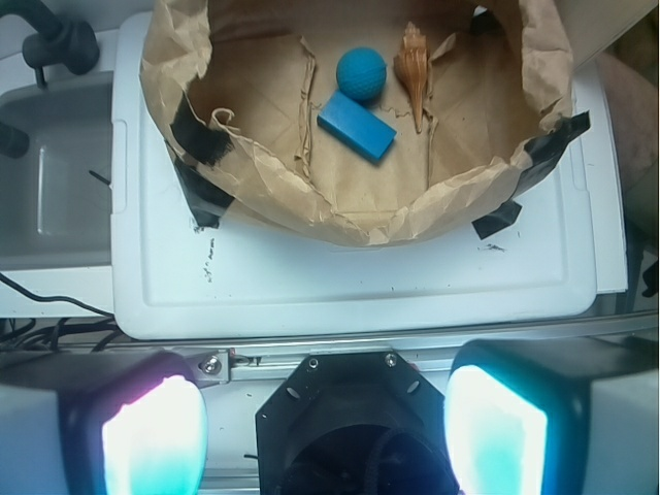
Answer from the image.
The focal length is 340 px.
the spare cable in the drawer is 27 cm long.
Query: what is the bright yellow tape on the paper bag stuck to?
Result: the tape is black, not yellow
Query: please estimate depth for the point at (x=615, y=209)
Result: 11.0 inches
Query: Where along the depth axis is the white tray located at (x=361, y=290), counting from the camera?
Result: 11.0 inches
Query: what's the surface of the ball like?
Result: it's covered in small dimples, like a golf ball.
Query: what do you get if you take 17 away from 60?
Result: 43
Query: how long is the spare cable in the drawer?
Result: the spare cable is 27 cm long.
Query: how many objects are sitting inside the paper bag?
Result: three
